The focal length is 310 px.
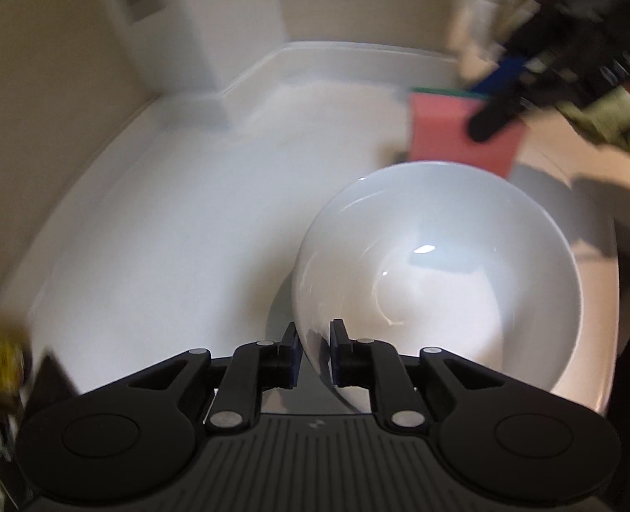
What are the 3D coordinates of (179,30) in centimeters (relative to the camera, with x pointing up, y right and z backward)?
(22.4, -13.7, -22.6)

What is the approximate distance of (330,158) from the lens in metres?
0.284

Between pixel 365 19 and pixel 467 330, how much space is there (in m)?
0.334

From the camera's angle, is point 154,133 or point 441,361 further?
point 154,133

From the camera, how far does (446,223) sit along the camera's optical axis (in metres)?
0.173

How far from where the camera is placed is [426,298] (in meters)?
0.180

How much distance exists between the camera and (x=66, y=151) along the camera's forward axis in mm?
269

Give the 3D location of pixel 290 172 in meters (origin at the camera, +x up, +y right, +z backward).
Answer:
(0.079, -0.023, -0.284)

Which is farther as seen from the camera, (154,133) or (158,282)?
(154,133)

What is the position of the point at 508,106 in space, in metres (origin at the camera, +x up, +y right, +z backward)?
(0.080, 0.103, -0.128)

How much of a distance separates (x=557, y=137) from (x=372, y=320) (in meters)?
0.300

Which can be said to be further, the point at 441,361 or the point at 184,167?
the point at 184,167

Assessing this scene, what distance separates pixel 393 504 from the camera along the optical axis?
0.036 meters

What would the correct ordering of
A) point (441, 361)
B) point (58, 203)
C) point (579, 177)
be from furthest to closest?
point (58, 203), point (579, 177), point (441, 361)

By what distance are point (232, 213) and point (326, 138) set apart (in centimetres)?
12.2

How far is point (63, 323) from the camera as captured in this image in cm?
24.8

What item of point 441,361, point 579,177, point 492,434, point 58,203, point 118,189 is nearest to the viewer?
point 492,434

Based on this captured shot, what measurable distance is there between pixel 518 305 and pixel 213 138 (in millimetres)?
352

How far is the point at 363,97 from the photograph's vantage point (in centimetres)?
32.9

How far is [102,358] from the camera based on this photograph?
219mm

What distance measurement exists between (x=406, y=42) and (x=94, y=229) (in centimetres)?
42.8

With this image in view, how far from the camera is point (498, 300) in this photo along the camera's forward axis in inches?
6.46

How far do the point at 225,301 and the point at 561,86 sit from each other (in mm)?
259
